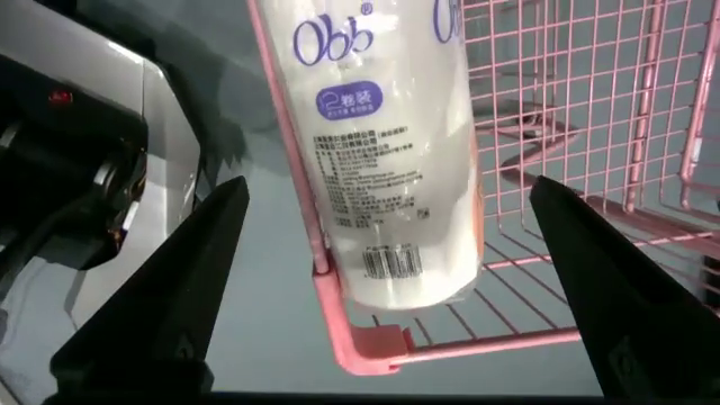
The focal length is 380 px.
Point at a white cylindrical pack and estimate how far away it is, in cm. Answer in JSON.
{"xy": [383, 169], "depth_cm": 15.5}
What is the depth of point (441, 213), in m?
0.169
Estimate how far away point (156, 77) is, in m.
0.593
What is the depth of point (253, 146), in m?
0.893
